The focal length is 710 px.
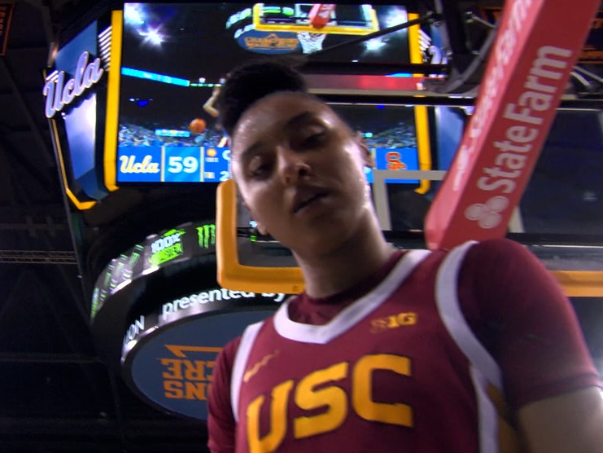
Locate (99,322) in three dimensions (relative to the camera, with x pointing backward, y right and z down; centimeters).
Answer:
(-637, -187, 89)

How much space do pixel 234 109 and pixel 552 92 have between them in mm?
1625

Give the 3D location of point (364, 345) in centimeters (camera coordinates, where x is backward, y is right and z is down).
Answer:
(-141, 12, 24)

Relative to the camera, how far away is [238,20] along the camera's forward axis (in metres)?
7.05

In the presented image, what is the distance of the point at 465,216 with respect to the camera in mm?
3399

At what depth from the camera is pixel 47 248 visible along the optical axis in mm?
10825

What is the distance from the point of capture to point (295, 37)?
7079 mm

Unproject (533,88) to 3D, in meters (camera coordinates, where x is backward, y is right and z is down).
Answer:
(-3.05, 0.95, -0.57)

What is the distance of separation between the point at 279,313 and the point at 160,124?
4.71 m

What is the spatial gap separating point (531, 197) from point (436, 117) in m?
4.66

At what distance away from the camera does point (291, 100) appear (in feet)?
5.97

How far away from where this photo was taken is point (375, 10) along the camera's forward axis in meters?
7.25

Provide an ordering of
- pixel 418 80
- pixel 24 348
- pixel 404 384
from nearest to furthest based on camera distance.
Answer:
1. pixel 404 384
2. pixel 418 80
3. pixel 24 348

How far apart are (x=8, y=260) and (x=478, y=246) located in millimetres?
9171

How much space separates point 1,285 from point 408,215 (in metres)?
8.99

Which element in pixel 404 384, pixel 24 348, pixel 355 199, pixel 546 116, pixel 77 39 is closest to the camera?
pixel 404 384

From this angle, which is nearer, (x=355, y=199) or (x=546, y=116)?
(x=355, y=199)

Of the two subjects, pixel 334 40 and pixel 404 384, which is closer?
pixel 404 384

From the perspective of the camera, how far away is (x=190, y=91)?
646cm

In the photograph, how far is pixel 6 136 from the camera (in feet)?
31.1

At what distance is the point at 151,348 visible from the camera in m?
5.97

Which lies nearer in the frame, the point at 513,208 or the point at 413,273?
the point at 413,273

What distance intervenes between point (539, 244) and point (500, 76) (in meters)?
1.02
